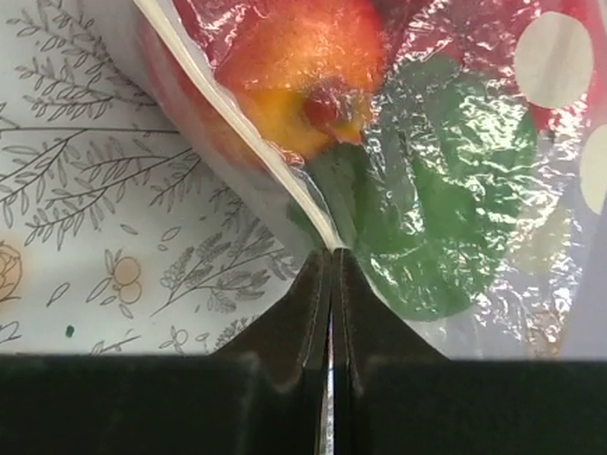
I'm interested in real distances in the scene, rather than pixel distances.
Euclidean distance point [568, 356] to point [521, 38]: 0.339 meters
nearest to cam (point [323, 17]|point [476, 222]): Point [323, 17]
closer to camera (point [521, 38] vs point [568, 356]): Point [521, 38]
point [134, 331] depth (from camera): 0.194 meters
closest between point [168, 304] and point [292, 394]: Point [292, 394]
